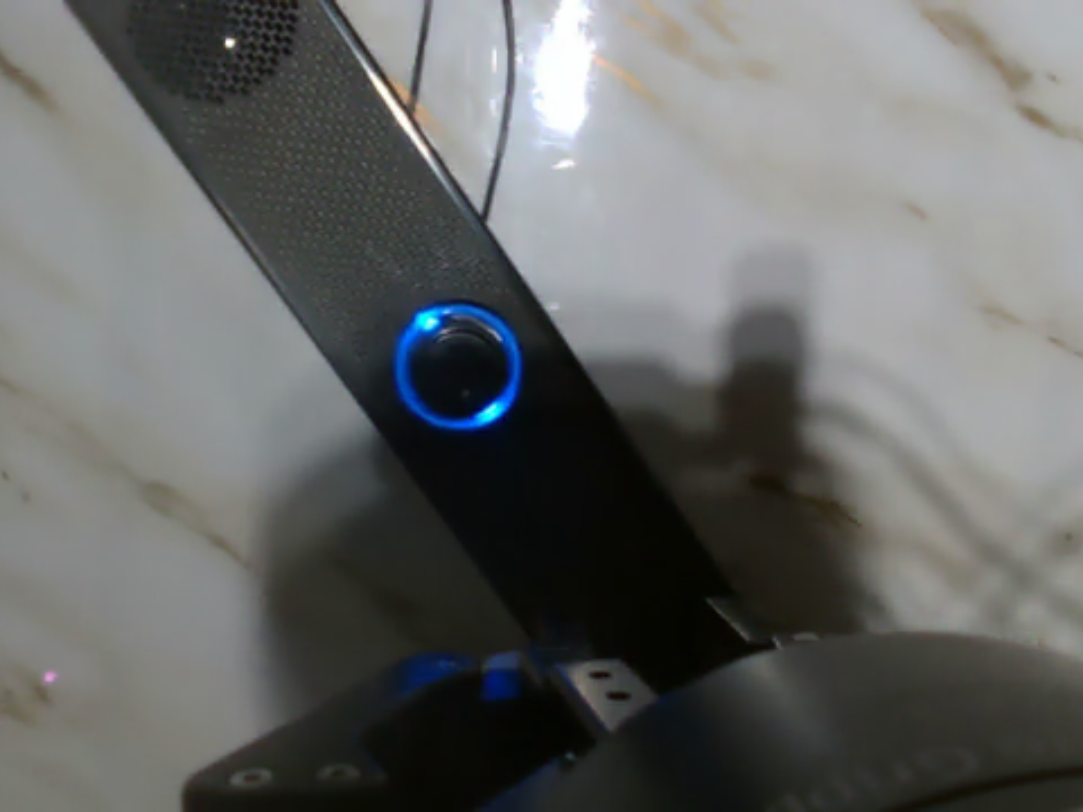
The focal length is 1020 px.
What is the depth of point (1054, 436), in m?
0.348
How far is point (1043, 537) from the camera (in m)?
0.354
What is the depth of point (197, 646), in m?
0.364
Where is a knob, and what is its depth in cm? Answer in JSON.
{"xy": [456, 357], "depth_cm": 28.5}
